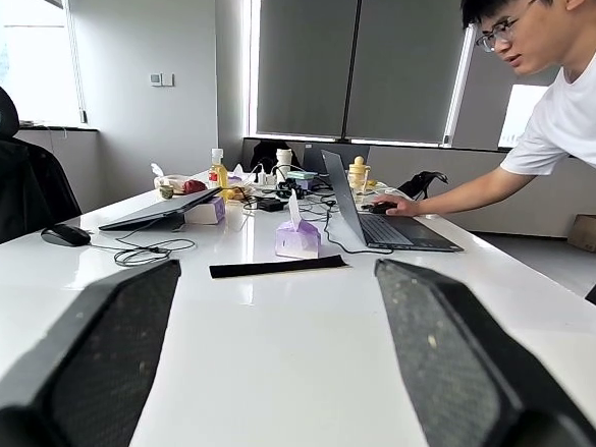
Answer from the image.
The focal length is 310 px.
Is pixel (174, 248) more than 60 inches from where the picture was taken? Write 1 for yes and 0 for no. 0
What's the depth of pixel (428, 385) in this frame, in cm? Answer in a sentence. The depth of pixel (428, 385) is 6.9 centimetres.
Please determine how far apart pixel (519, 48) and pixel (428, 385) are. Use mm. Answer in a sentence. Pixel (519, 48) and pixel (428, 385) are 808 millimetres apart.
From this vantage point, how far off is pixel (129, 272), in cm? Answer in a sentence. The estimated depth of pixel (129, 272) from the camera is 8.1 centimetres.
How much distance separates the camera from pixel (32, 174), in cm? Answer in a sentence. In this image, the depth of pixel (32, 174) is roughly 71.1 centimetres.
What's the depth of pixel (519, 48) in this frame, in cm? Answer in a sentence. Along the camera's viewing axis, pixel (519, 48) is 65.5 centimetres out.
